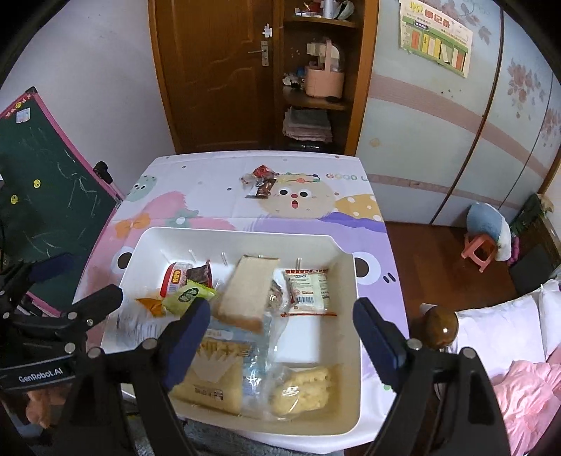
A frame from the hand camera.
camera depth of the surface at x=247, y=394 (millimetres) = 209
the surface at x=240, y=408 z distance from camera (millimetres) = 195
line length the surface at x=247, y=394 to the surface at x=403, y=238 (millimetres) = 1363
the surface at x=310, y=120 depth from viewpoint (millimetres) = 1164
